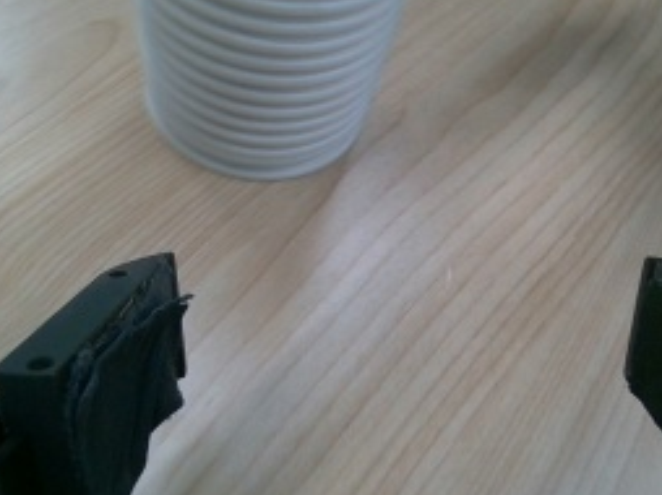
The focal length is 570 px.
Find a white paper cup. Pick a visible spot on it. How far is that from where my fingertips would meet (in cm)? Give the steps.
Where the fingertips would meet: at (397, 316), depth ≈ 11.4 cm
White paper cup: at (261, 37), depth ≈ 12.9 cm
Forward = object depth − fingertip depth = 12.9 − 11.4 = 1.5 cm
Right of the fingertips ≈ -3.0 cm
Down from the fingertips ≈ -6.3 cm
Distance = √(forward² + right² + down²) = √(1.5² + (-3.0)² + (-6.3)²) = 7.1 cm
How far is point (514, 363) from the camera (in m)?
0.163
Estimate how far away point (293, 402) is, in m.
0.144
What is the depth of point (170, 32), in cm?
14.0
